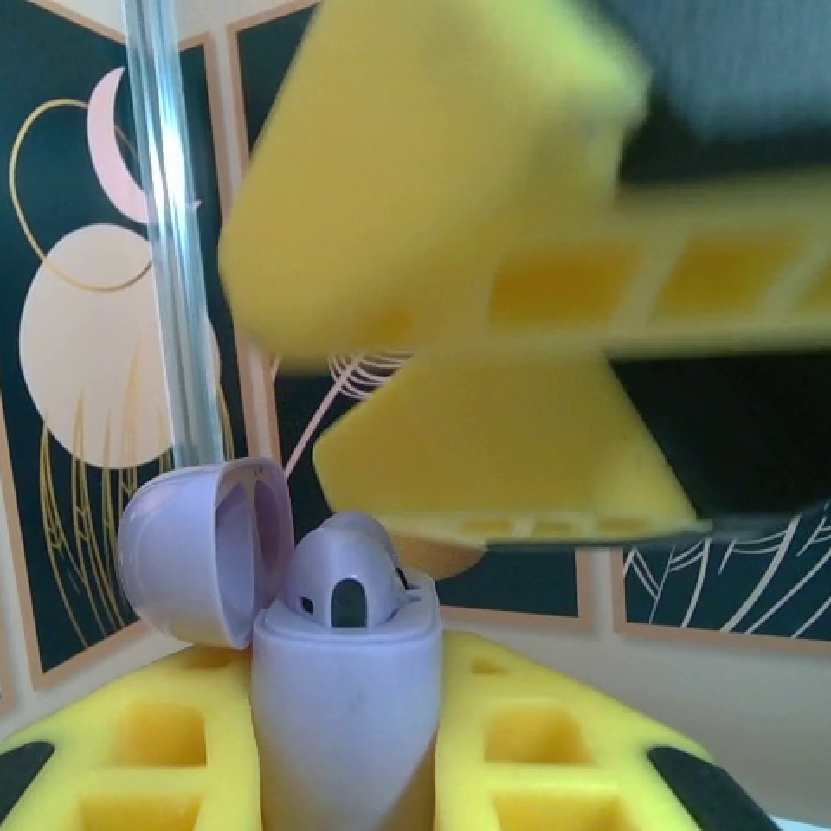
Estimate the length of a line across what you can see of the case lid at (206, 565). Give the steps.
Actual span ≈ 1.9 cm
Opposite edges: (206, 466), (206, 644)
Apparent span = 644 − 466 = 178 px
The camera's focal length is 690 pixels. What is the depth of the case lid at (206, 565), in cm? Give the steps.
Depth = focal length × actual span ÷ apparent span = 690 × 1.9 ÷ 178 = 7.4 cm
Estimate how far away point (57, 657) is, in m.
0.630
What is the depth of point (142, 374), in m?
0.742
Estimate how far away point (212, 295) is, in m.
0.769
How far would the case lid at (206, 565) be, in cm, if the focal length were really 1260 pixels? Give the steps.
Depth = focal length × actual span ÷ apparent span = 1260 × 1.9 ÷ 178 = 13.4 cm
